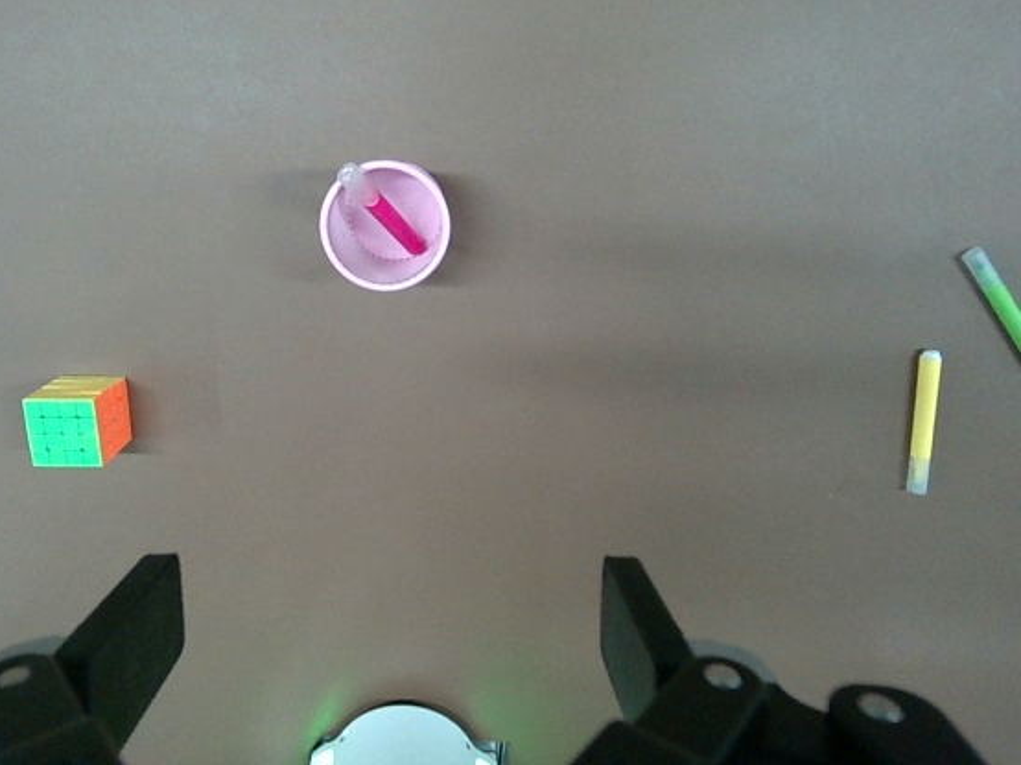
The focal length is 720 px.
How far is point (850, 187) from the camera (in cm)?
57.2
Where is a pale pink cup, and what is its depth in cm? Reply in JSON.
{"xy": [384, 225], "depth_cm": 53.4}
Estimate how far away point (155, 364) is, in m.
0.619
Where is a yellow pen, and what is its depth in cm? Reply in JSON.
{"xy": [924, 419], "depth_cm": 61.3}
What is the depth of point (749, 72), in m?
0.551
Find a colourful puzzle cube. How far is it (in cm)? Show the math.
Pixel: (78, 423)
Endpoints: (74, 376), (82, 466)
Span in pixels = √((82 - 74)² + (466 - 376)²) = 90 px
Real span ≈ 7.8 cm
Distance from the camera = focal length × real span / span in pixels = 720 × 7.8 / 90 = 62.4 cm
